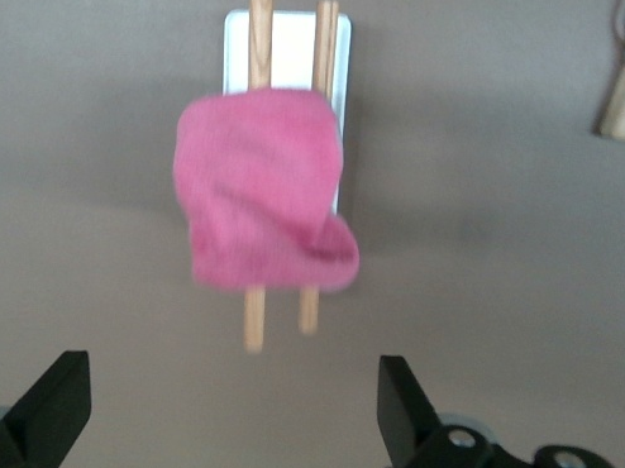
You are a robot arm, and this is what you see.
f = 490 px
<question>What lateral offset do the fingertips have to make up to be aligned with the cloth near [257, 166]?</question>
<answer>Right 0.005 meters.</answer>
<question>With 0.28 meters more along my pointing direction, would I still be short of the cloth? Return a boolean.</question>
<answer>False</answer>
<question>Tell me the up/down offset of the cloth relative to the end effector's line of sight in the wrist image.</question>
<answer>Up 0.069 meters.</answer>
